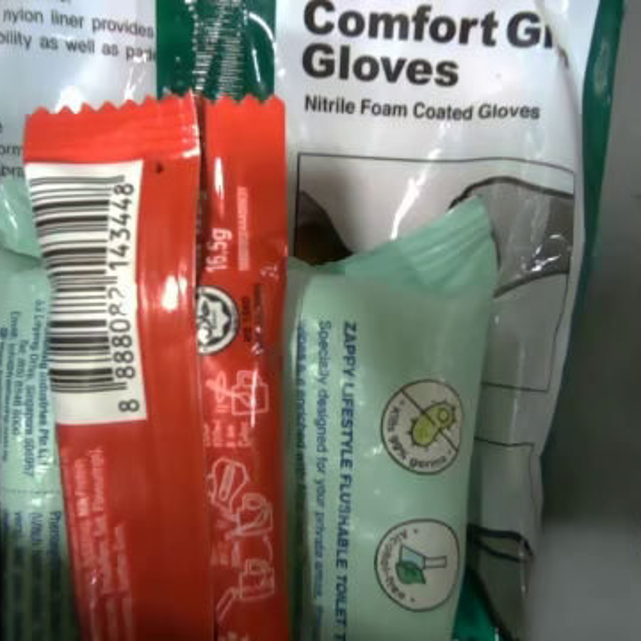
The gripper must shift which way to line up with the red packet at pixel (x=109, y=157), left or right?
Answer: left
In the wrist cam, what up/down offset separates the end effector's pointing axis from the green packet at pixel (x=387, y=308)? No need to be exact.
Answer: up by 0.04 m
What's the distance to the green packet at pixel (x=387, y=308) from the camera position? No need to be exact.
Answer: 0.08 m
